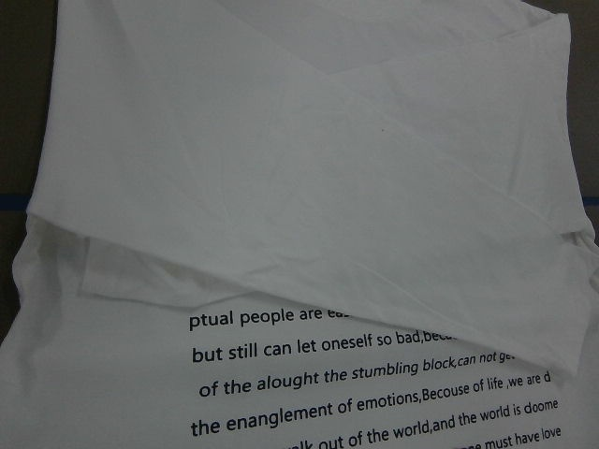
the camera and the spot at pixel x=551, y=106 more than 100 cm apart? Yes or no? no
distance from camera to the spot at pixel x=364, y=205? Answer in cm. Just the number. 35.1
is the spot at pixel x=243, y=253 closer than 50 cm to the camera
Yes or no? yes
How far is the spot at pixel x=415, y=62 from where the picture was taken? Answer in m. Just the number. 0.409
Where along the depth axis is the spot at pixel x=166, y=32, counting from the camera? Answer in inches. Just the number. 12.7
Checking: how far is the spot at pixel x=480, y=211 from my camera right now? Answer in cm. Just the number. 39.2
